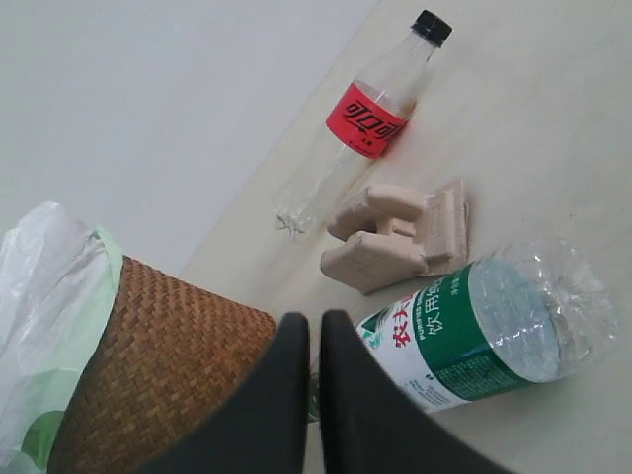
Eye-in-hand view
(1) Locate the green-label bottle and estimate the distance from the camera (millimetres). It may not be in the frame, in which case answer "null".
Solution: (x=474, y=337), 225mm
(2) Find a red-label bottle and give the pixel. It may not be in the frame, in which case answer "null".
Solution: (x=367, y=118)
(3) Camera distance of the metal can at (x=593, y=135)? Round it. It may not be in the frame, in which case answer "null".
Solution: null
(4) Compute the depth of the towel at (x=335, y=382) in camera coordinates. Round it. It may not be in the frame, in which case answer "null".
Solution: null
